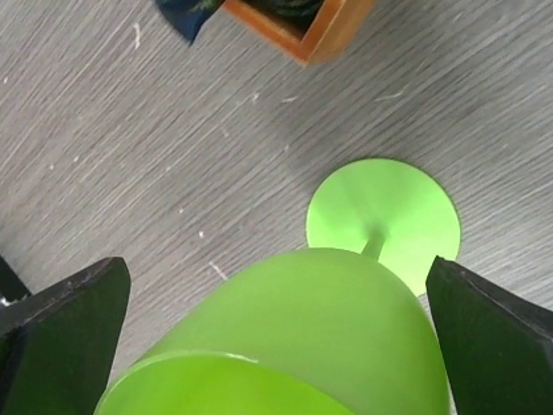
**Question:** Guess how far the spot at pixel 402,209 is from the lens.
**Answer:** Roughly 24.7 centimetres

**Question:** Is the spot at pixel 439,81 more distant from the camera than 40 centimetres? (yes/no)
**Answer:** No

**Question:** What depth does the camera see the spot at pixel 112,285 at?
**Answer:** Roughly 13.7 centimetres

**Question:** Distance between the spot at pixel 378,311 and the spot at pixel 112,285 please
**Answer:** Roughly 6.9 centimetres

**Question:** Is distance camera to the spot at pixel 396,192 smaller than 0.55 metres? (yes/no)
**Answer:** Yes

